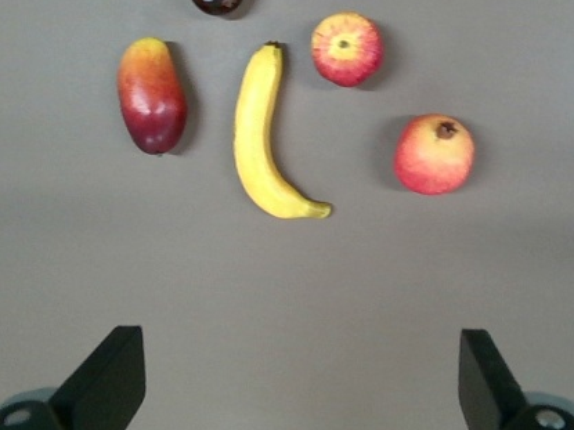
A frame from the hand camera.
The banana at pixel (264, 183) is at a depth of 55.6 centimeters.
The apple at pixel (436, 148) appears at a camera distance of 49.2 centimeters.
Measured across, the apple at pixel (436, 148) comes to 7.3 centimeters.
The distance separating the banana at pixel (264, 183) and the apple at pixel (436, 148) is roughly 18.1 centimeters.
